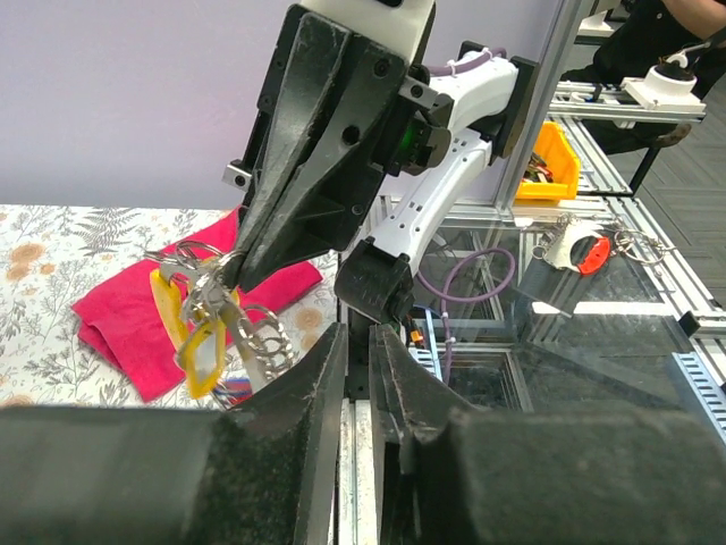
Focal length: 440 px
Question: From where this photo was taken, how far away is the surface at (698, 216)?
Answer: The surface at (698, 216) sits about 215.3 cm away.

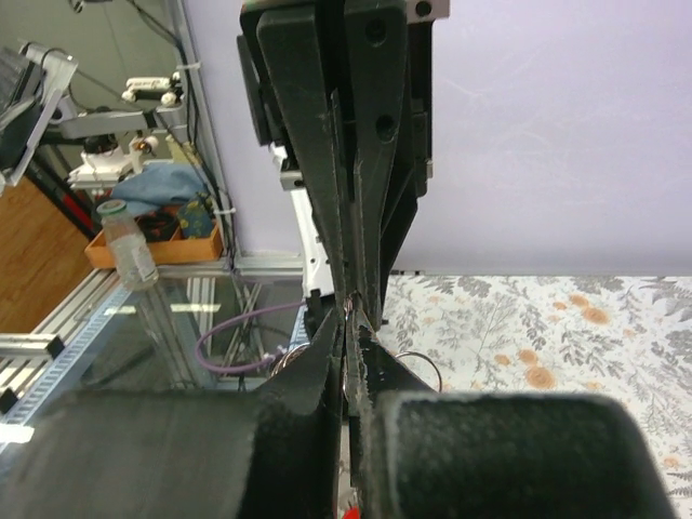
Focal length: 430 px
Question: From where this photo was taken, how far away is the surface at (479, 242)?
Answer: The surface at (479, 242) sits about 83.0 cm away.

